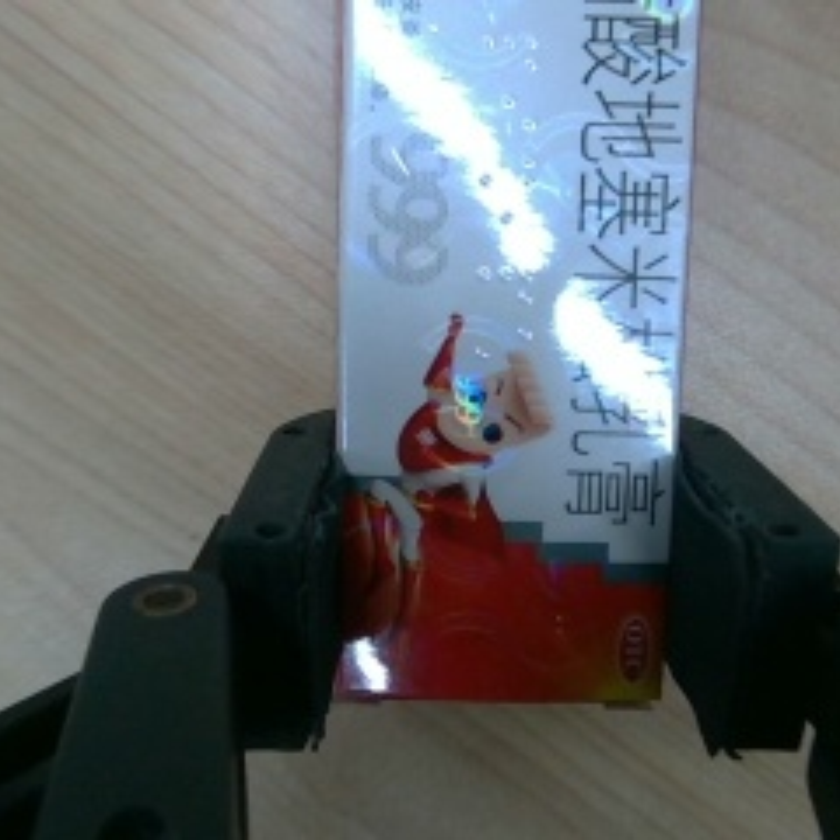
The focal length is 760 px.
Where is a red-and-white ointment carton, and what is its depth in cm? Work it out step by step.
Location: (516, 96)
Endpoints: (341, 346), (681, 352)
Size in the image = sqrt((681 - 341)^2 + (352 - 346)^2) = 340 px
Real size ≈ 3.6 cm
Distance = focal length * real size / size in the image = 760 * 3.6 / 340 = 8.0 cm
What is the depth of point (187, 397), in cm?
12.2
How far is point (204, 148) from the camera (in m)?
0.12
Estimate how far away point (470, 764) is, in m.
0.13
